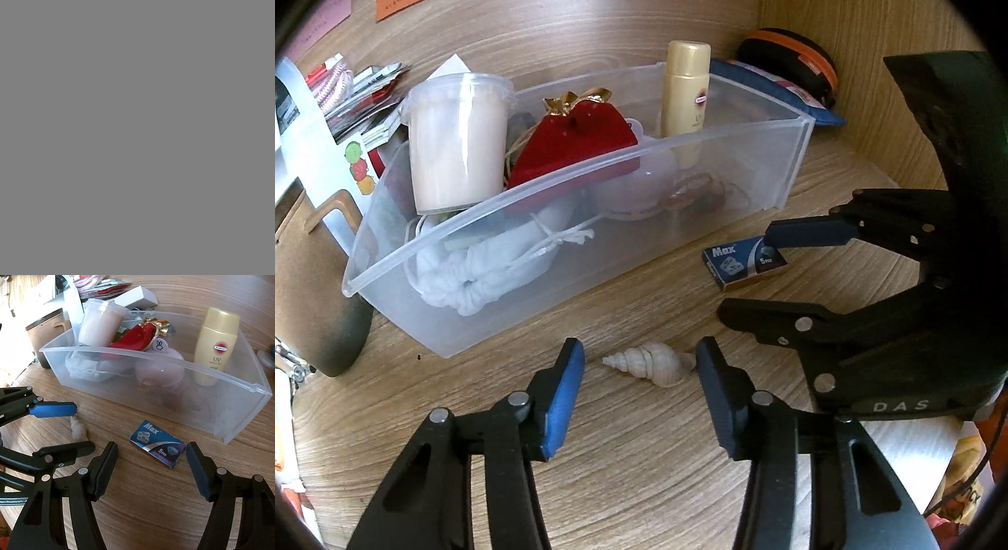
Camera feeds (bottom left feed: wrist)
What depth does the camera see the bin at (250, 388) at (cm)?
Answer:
Estimated at 6.9 cm.
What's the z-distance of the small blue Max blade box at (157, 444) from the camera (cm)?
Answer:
Close to 12.1 cm.
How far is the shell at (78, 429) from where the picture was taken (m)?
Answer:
0.125 m from the camera.
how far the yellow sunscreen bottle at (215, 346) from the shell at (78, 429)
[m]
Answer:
Just about 0.168 m.
